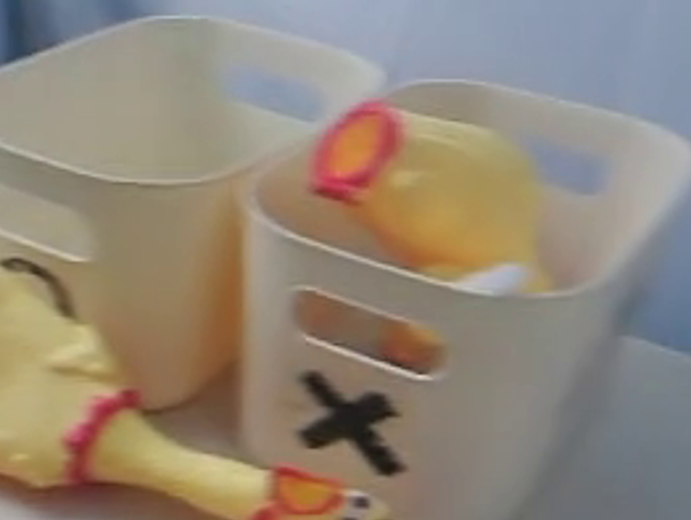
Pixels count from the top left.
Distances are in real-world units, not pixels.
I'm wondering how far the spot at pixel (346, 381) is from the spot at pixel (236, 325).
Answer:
11.8cm
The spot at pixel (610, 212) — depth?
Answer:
75.9cm
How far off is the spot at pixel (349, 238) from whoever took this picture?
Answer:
64.8cm
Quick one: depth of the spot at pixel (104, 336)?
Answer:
65.2cm
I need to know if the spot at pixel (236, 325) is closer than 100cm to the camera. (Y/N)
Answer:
Y
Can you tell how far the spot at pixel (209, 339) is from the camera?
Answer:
67.8cm
